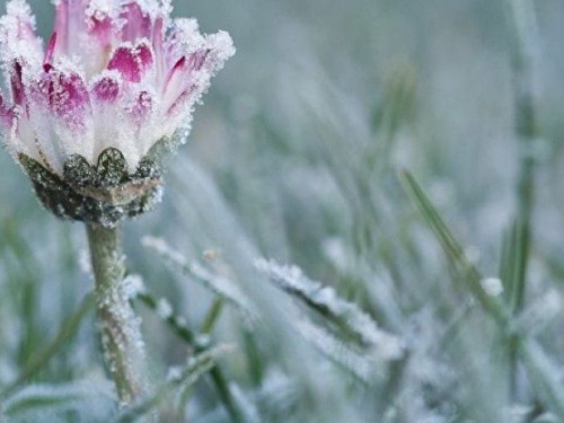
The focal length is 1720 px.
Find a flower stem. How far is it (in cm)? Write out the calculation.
Location: (116, 315)
Endpoints: (100, 227), (132, 403)
Apparent size = sqrt((132 - 100)^2 + (403 - 227)^2) = 179 px
Real size: about 1.0 cm
Distance from the camera = focal length * real size / apparent size = 1720 * 1.0 / 179 = 9.6 cm
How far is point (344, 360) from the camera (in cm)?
10.6
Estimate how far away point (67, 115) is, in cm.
9.5
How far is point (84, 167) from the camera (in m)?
0.096
